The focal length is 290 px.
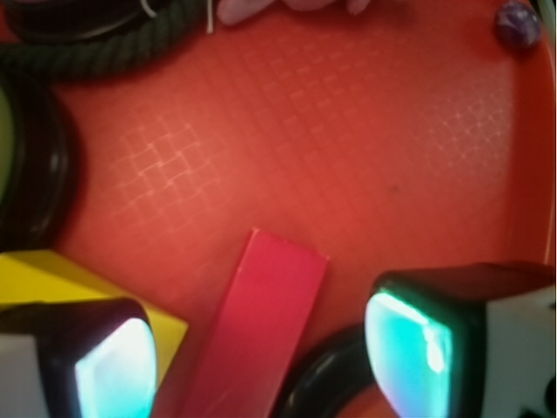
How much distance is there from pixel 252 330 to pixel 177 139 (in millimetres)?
77

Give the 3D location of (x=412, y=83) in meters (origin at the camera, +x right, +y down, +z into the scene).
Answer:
(0.067, -0.059, 0.126)

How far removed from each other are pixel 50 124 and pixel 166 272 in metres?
0.068

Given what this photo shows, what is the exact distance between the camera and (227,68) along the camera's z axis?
0.386ft

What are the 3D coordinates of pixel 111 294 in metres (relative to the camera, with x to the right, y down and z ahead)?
(-0.053, 0.028, 0.097)

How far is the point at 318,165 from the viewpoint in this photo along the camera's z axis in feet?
0.387

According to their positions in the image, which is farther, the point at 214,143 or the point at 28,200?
the point at 214,143

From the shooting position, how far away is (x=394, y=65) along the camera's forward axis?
4.94 inches

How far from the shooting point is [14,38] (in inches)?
4.09

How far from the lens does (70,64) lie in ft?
0.338

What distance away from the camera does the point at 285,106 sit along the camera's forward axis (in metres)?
0.119

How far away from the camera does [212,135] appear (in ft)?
0.377

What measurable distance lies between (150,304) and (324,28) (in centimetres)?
13.6

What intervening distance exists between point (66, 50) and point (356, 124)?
11.9 cm

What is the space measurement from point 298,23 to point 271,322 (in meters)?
0.124

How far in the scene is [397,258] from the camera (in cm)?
11.8

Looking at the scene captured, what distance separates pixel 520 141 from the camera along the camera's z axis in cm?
12.7

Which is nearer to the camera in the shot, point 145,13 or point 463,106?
point 145,13

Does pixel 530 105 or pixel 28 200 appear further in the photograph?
pixel 530 105

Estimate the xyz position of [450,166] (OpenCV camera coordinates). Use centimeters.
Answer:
(8.3, -2.1, 12.4)

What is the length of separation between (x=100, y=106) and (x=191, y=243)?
0.066 metres
